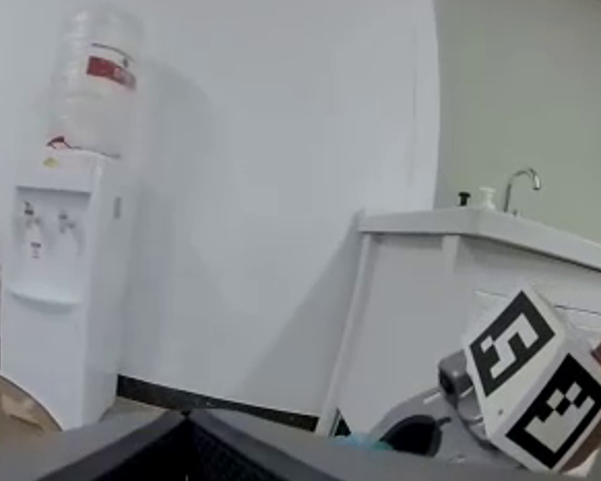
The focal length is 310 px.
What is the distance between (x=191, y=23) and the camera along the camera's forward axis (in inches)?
38.31

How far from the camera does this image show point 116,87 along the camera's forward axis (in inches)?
29.09

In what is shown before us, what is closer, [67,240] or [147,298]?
[67,240]

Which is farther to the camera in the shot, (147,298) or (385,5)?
(385,5)

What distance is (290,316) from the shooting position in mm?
1048

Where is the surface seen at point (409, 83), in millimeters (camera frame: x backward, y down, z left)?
(-1098, -542, -410)

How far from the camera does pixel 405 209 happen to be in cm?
110.0

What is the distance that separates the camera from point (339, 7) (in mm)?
1057

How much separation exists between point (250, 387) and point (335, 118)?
96.1cm

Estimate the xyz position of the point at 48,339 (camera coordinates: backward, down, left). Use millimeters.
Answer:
(-625, 276, 655)

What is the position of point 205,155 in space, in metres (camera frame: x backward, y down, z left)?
(-0.990, -0.287, 0.302)

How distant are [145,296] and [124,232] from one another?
0.823 feet

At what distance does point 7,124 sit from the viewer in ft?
2.793

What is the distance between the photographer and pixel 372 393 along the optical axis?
821 millimetres

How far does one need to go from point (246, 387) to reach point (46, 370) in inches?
26.33

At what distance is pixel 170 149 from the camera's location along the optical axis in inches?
38.18

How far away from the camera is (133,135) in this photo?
0.929 m

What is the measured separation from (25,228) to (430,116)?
1.346 metres

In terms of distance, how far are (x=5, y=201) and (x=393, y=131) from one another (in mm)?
1494

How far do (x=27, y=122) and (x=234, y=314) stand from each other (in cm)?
111.6
